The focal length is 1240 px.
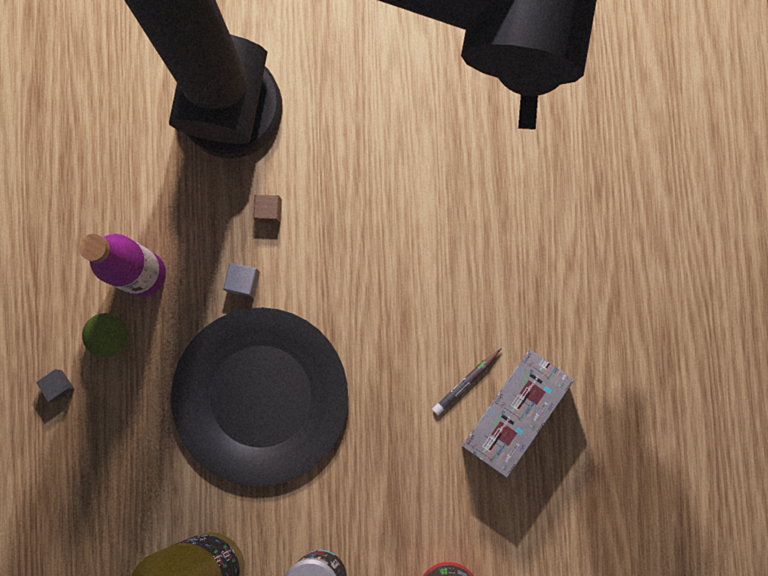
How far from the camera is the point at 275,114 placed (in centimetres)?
157.8

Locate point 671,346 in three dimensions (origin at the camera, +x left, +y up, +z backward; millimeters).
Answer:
(-360, -74, -1552)

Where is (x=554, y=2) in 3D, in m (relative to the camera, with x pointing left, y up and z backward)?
(-0.134, 0.225, -0.980)

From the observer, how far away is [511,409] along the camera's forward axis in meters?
1.474

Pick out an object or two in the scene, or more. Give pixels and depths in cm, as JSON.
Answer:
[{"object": "marker", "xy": [464, 384], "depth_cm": 154.8}, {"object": "plate", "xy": [259, 397], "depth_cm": 156.7}]

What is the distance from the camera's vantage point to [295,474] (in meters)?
1.543

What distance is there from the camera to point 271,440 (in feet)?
5.118

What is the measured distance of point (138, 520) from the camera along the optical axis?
156.1 centimetres

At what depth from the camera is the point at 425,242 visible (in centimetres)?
158.3

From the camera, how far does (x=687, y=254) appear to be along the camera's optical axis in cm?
156.4

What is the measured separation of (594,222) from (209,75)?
1.753 feet

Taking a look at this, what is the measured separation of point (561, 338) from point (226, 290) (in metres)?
0.425

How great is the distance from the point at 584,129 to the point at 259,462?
0.591 metres

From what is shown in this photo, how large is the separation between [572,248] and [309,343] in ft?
1.163

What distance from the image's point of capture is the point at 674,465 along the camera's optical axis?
1.535 m
